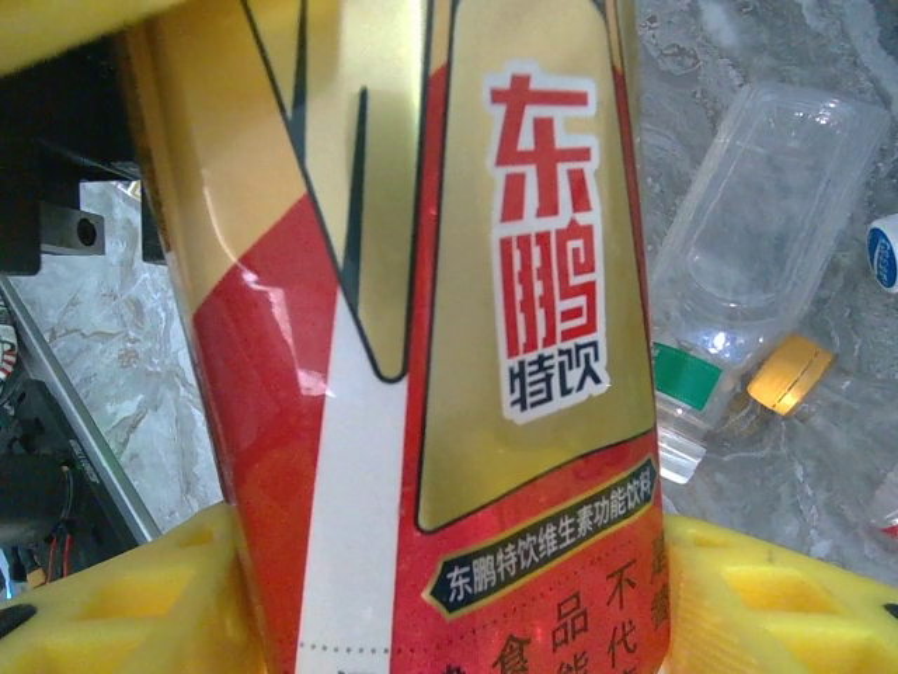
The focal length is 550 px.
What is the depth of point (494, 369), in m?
0.064
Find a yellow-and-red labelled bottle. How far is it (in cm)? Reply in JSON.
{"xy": [394, 193], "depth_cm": 5.7}
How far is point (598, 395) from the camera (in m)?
0.071
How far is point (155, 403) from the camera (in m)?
0.389
